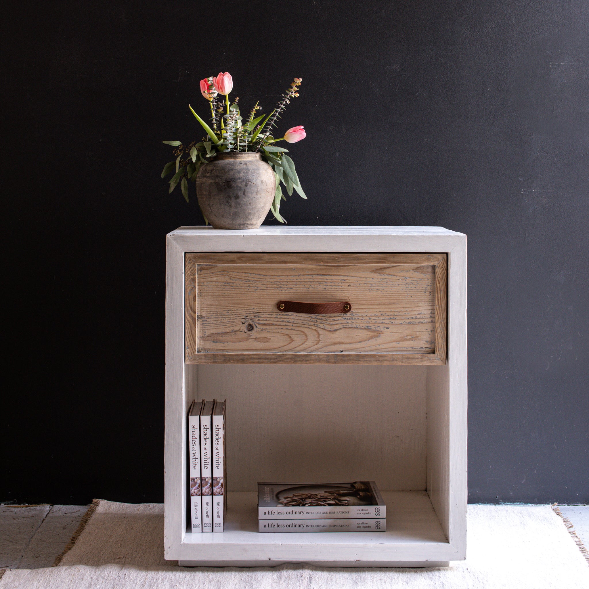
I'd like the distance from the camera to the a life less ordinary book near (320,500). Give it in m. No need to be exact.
1.8
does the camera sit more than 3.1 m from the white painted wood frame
no
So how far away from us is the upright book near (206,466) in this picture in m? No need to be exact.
1.7
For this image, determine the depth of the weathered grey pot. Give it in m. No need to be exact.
1.7
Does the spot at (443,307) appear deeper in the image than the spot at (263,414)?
no
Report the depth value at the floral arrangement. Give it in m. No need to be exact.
1.8
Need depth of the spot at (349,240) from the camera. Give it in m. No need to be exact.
1.7
